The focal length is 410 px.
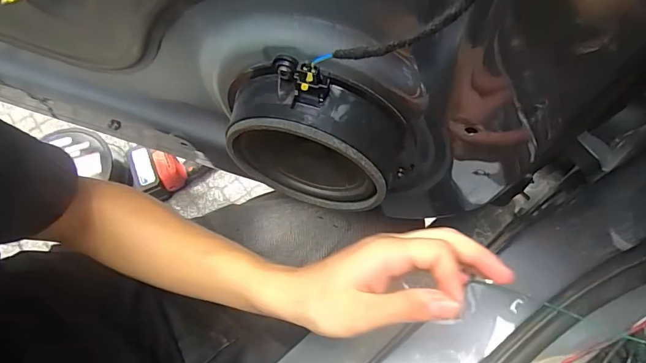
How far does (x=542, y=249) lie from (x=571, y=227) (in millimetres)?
39

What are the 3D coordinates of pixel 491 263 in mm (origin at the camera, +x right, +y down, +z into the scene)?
(115, 56, 280)

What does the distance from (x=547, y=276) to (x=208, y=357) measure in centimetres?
37.0

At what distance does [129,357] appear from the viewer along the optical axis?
0.408 meters

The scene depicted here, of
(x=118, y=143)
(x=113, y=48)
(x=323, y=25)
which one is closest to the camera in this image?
(x=323, y=25)

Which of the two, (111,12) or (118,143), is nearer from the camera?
(111,12)

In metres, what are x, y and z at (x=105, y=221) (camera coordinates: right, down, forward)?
(-0.199, 0.036, 0.374)

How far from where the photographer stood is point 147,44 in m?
0.320

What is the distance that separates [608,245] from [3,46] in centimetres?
60.0

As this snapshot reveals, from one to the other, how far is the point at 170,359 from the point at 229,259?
0.595 ft

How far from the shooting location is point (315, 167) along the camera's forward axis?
32.5cm

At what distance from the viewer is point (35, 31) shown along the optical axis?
371 mm

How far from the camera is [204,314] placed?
0.478 m

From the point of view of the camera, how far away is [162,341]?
1.395ft

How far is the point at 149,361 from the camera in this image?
0.412 m

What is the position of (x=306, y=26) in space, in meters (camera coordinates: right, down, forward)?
(-0.009, -0.087, 0.230)

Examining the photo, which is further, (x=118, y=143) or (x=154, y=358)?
(x=118, y=143)

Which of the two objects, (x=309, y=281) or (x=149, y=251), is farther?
(x=149, y=251)

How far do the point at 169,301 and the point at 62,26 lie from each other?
0.284 m

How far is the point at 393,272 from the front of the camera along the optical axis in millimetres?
273

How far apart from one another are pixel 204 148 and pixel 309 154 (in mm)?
164

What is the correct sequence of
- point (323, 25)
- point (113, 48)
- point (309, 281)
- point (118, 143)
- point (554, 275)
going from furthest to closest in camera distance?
point (118, 143), point (554, 275), point (113, 48), point (309, 281), point (323, 25)

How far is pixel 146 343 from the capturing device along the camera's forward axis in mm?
418
